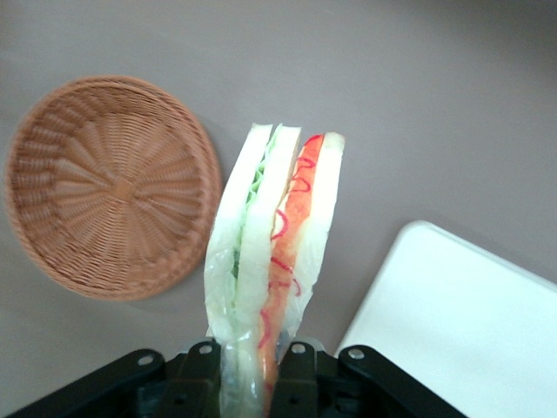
The surface at (465, 16) or the surface at (171, 397): which one is farther away from the camera? -> The surface at (465, 16)
What's the range from the camera to the basket near (109, 186)? -> 47.6 cm
Along the viewing direction, how far away is the surface at (529, 50)? -> 45.1 cm
What's the straight distance from the surface at (171, 397) over to the basket near (109, 186)? -> 45.4 cm
From this vantage point, how far off is the surface at (506, 320)? -> 48.0 cm
Tell me the distance between the camera and the surface at (116, 137). -> 47.1 cm
